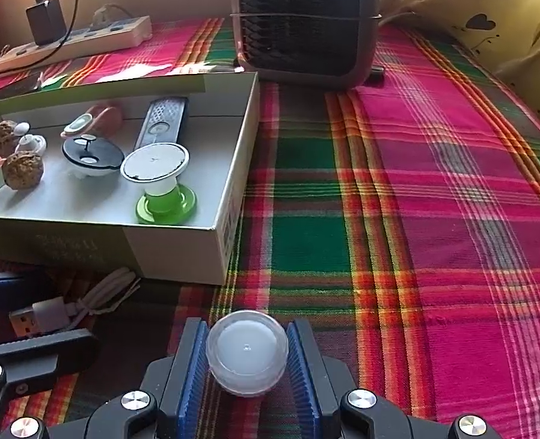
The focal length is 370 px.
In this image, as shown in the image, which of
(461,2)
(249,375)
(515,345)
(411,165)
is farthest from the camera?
(461,2)

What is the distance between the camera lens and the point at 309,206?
19.3 centimetres

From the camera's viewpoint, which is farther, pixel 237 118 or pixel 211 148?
pixel 237 118

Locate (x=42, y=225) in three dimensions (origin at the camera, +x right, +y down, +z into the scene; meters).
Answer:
(-0.097, 0.002, 0.138)

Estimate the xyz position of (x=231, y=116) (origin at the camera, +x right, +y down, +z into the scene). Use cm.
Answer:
(-2.7, -7.3, 25.5)

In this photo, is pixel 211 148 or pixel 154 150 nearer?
pixel 154 150

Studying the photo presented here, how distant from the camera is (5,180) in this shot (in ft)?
0.644

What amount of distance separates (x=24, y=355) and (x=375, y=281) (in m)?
0.143

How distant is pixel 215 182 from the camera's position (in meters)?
0.205

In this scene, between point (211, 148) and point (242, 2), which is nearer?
point (211, 148)

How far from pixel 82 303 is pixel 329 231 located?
12.0 cm

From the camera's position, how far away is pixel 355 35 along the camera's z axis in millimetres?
247

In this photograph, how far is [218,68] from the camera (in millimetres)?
329

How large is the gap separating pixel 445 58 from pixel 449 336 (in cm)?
36.8

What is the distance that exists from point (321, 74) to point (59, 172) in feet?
0.679

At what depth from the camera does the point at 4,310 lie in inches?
5.09

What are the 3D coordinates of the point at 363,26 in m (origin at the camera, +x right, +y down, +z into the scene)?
(0.071, -0.143, 0.243)

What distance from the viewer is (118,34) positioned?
400 millimetres

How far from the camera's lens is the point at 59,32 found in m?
0.425

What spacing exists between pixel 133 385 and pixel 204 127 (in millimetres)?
175

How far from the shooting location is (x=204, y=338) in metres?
0.108

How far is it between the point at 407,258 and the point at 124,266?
0.130 metres

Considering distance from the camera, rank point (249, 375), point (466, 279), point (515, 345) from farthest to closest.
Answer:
point (466, 279) → point (515, 345) → point (249, 375)
